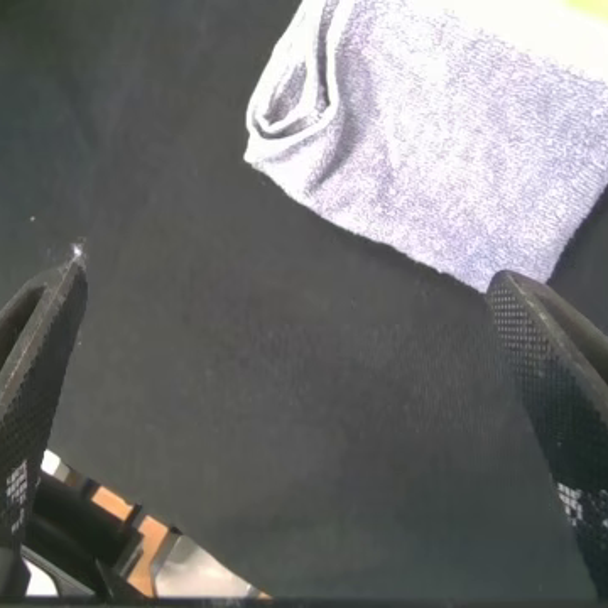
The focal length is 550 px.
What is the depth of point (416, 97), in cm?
24.7
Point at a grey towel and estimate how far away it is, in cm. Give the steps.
Position in the image: (448, 115)
Endpoints: (288, 31), (602, 188)
Apparent size = sqrt((602 - 288)^2 + (188 - 31)^2) = 351 px
Real size ≈ 15.7 cm
Depth = focal length * real size / apparent size = 550 * 15.7 / 351 = 24.6 cm
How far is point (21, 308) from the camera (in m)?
0.10
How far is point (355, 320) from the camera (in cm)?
31.7
